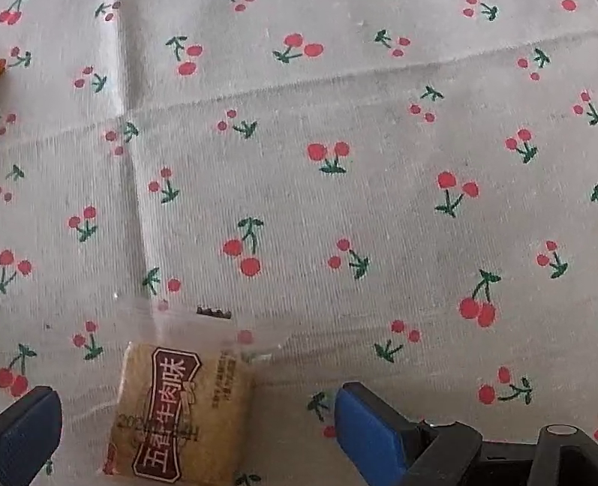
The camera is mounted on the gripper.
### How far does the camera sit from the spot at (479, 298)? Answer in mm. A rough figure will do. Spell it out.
one hundred sixty-eight millimetres

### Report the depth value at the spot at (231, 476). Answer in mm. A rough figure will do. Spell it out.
one hundred forty-two millimetres

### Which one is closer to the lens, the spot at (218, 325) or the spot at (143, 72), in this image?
the spot at (218, 325)

